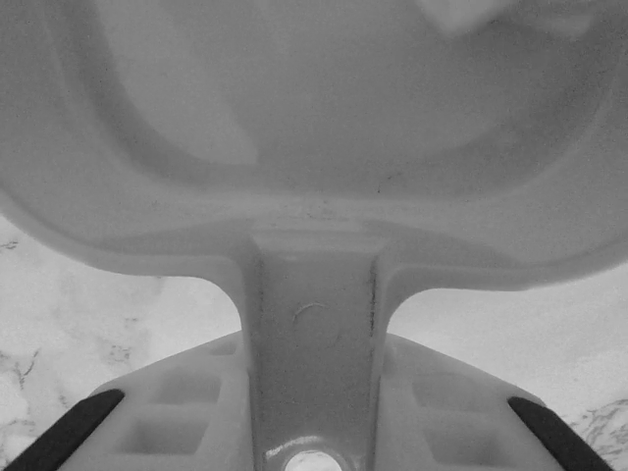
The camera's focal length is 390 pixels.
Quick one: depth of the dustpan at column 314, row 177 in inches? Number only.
3.7

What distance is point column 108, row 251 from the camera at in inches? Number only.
2.7

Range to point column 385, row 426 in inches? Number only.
2.4

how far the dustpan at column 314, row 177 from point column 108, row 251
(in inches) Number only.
1.9

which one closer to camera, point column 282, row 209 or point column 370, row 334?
point column 370, row 334

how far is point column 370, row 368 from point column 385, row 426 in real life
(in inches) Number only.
0.5

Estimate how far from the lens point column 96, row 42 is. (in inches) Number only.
3.5

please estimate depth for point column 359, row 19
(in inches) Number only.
3.3

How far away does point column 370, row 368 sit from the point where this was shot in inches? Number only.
2.9

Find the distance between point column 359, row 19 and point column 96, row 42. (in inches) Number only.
2.4

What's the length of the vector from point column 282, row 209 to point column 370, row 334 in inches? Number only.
1.5

